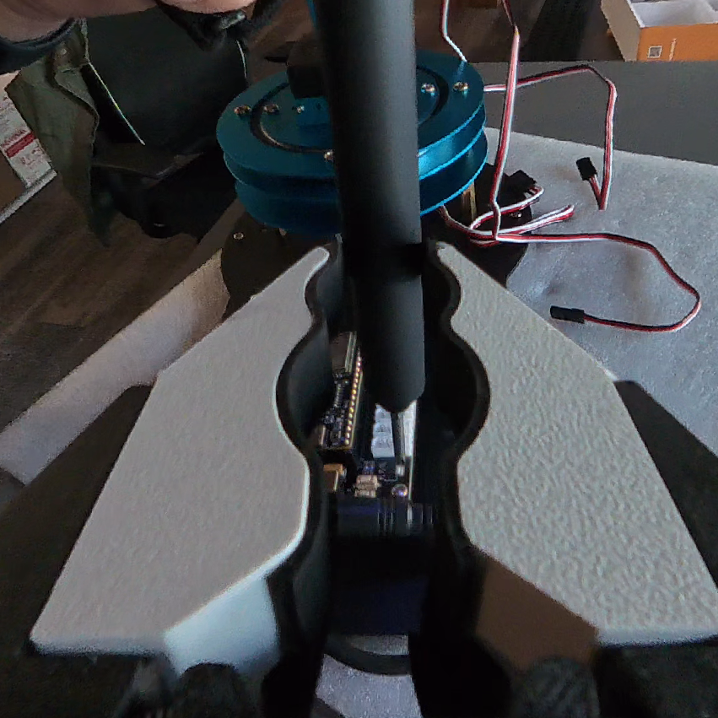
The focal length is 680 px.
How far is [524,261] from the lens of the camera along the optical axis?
0.32m

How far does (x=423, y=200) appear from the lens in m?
0.28

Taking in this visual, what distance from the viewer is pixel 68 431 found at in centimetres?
29.9

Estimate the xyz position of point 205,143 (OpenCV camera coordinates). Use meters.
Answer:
(-0.388, -0.577, 1.762)

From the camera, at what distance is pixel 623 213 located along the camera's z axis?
32.9 cm

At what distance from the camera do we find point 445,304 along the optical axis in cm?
11.6

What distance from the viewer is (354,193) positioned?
12.7cm

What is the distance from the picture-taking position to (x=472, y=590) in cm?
7.3

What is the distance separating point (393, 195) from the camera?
126mm

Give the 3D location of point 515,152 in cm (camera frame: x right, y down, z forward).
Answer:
(9.5, -12.4, 38.5)

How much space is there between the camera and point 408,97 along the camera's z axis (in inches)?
4.52

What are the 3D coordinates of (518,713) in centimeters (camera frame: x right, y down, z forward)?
(1.4, 2.9, 5.9)
